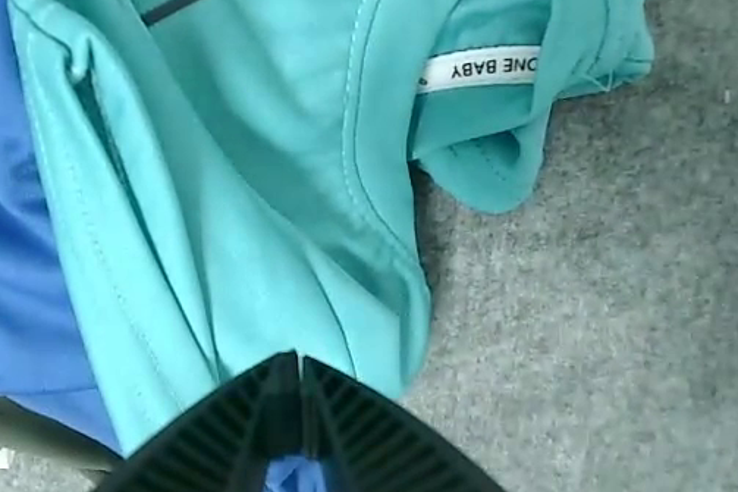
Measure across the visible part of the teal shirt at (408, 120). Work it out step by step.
Physical size ≈ 15.1 cm
Endpoints: (45, 190), (640, 76)
Apparent size = √((640 - 45)² + (190 - 76)²) = 606 px
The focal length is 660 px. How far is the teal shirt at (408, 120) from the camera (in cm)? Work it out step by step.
Depth = focal length × physical size / apparent size = 660 × 15.1 / 606 = 16.4 cm
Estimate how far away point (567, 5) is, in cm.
16.4
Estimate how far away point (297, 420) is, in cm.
11.7
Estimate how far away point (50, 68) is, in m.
0.12
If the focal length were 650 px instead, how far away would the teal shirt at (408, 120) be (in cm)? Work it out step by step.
Depth = focal length × physical size / apparent size = 650 × 15.1 / 606 = 16.2 cm
